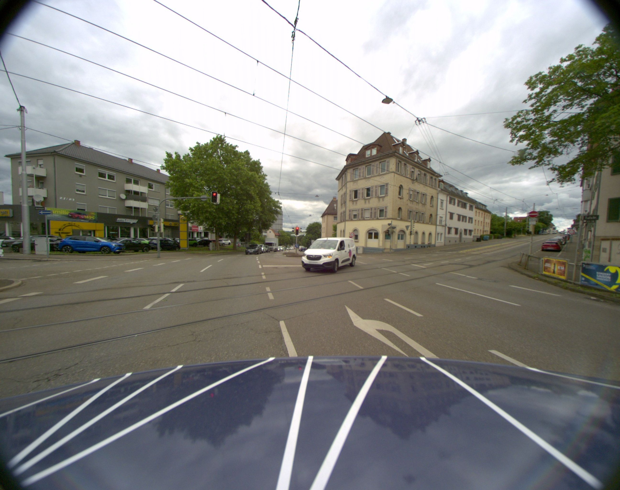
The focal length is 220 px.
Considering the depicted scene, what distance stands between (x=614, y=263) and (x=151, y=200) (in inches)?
2254

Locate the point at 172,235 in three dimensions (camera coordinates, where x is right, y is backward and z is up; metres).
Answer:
(-27.26, -42.80, 2.29)

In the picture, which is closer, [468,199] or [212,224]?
[212,224]

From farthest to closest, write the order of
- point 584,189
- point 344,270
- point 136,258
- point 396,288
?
point 584,189
point 136,258
point 344,270
point 396,288

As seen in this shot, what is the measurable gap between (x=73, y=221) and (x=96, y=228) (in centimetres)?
242

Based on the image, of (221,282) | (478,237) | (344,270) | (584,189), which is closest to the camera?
(221,282)

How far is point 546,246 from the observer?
99.8 feet

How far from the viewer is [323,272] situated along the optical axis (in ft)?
38.4

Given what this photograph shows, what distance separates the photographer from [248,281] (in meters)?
9.18

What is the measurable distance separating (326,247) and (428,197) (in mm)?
28936

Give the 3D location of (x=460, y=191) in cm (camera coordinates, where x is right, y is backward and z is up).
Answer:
(3271, -4777, 1232)

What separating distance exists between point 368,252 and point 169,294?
2817 cm

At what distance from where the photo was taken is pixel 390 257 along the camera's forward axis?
23212 millimetres

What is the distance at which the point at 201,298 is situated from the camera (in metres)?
6.49

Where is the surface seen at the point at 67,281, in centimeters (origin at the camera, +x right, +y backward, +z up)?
(-949, -848, -132)

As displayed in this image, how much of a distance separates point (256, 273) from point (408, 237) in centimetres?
2710

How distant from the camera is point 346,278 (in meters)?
10.1

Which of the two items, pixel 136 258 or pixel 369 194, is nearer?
pixel 136 258

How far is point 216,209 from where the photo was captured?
30.1 meters

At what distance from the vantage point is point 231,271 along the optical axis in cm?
1166

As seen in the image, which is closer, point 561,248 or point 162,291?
point 162,291

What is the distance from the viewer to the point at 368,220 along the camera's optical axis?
31923 mm

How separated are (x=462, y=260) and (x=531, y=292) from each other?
1202cm
